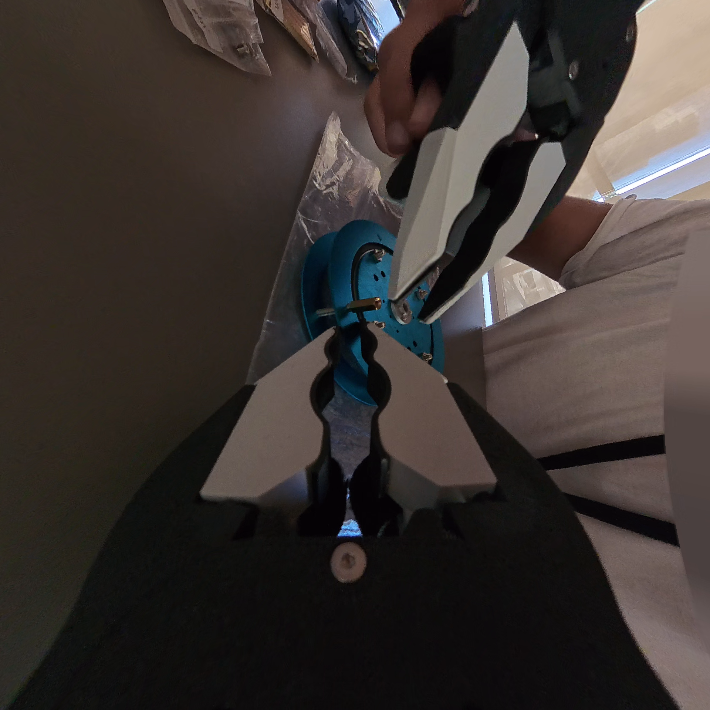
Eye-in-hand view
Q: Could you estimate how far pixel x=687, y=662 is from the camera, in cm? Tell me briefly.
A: From where the picture was taken, pixel x=687, y=662 is about 20.0cm away.
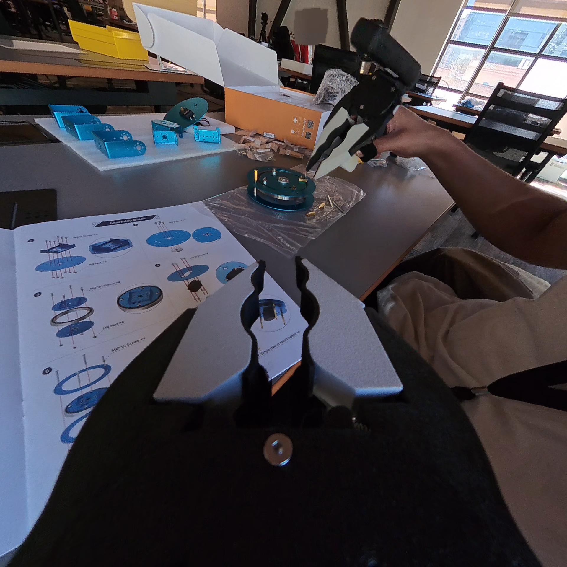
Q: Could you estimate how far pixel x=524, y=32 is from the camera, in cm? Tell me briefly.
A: From where the picture was taken, pixel x=524, y=32 is about 387.9cm away.
